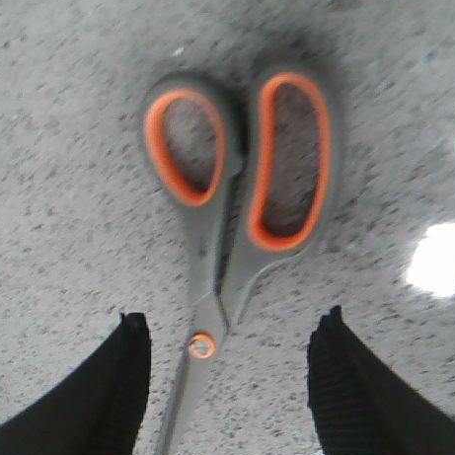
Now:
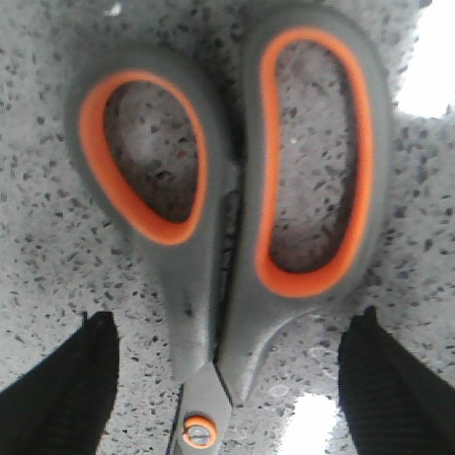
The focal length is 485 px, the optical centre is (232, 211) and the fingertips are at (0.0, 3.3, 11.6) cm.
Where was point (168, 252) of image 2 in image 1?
[192, 210]
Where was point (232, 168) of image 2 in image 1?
[239, 157]
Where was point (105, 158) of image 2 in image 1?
[160, 144]
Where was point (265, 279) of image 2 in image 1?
[254, 236]
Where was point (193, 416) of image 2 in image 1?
[199, 332]
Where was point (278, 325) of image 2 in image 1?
[262, 269]
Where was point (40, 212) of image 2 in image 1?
[114, 178]
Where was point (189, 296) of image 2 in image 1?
[203, 242]
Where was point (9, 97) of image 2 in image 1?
[105, 100]
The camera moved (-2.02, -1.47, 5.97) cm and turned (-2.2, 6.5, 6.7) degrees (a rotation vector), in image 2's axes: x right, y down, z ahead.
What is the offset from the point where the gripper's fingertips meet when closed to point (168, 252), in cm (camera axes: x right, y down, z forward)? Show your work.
Match in image 1: (192, 210)
Lens distortion: small
Corrected for the turn = (192, 210) rotated by (2.2, -6.5, -6.7) degrees = (135, 199)
Parallax in y = 199 - 252 = -53 px
Pixels from centre = 199 - 211 = -12 px
Depth = (focal length * move down - pixels from centre * move ahead) / parallax = (485 * (-1.47) - (-12) * 5.97) / (-53) = (-712.95 - (-71.64)) / (-53) = -641.31 / (-53) = 12.1 cm
Right of the camera = (x - centre x) * depth / focal length = (168 - 232) * 12.1 / 485 = -1.6 cm
Down from the camera = (y - centre y) * depth / focal length = (252 - 211) * 12.1 / 485 = 1.0 cm
From the fingertips = (right, down, depth) - fingertips = (-1.6, 1.0, 12.1) - (0.0, 3.3, 11.6) = (-1.6, -2.3, 0.5) cm
Is that point where the fingertips would close? no
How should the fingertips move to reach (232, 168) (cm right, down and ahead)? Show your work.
Match in image 1: (239, 157)
Lens distortion: small
Corrected for the turn = (239, 157) rotated by (2.2, -6.5, -6.7) degrees = (176, 141)
Parallax in x = 176 - 232 = -56 px
Pixels from centre = 176 - 232 = -56 px
Depth = (focal length * move right - pixels from centre * move ahead) / parallax = (485 * (-2.02) - (-56) * 5.97) / (-56) = (-979.7 - (-334.32)) / (-56) = -645.38 / (-56) = 11.5 cm
Right of the camera = (x - centre x) * depth / focal length = (232 - 232) * 11.5 / 485 = 0.0 cm
Down from the camera = (y - centre y) * depth / focal length = (168 - 211) * 11.5 / 485 = -1.0 cm
From the fingertips = (right, down, depth) - fingertips = (0.0, -1.0, 11.5) - (0.0, 3.3, 11.6) = (0.0, -4.3, -0.1) cm
Is that point where the fingertips would close? no
